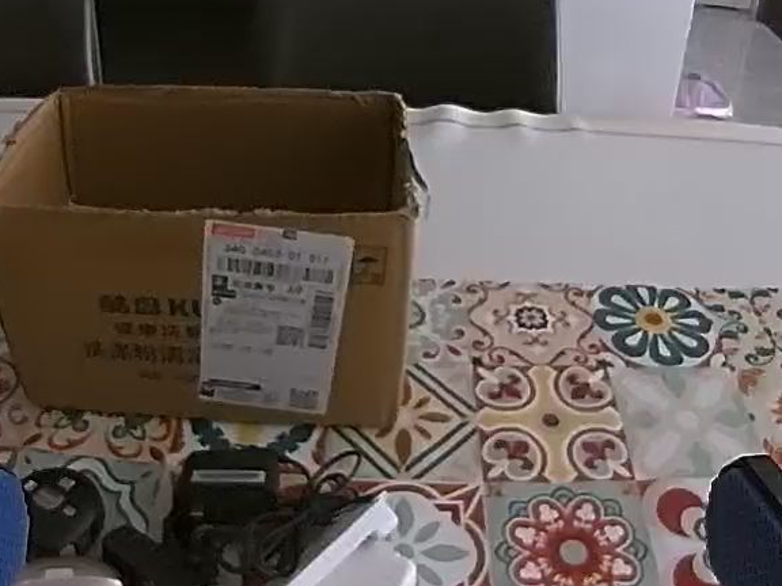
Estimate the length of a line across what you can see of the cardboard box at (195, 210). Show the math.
Physical size ≈ 20.8 cm
Endpoints: (186, 415), (201, 88)
Apparent size = sqrt((201 - 186)^2 + (415 - 88)^2) = 327 px
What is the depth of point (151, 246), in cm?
41.7
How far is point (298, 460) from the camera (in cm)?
47.3
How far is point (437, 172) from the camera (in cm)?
75.6
